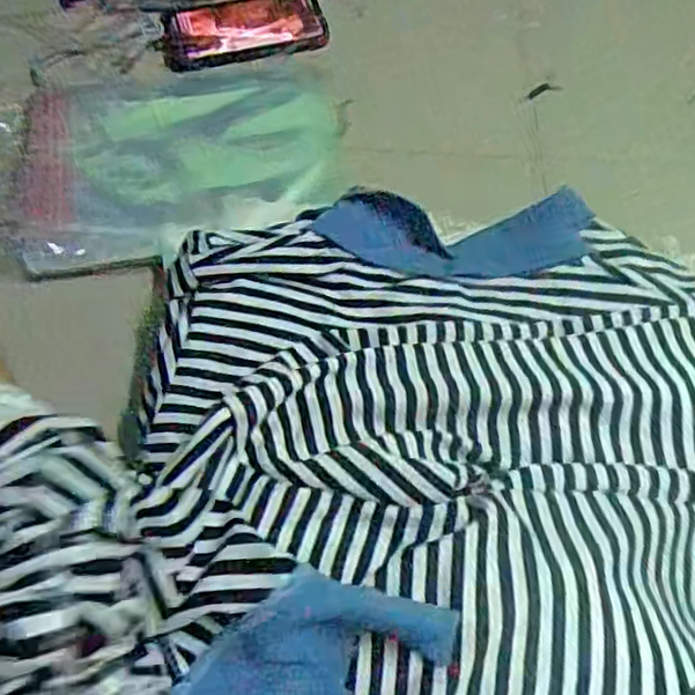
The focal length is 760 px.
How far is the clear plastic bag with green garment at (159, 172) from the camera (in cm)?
70.4
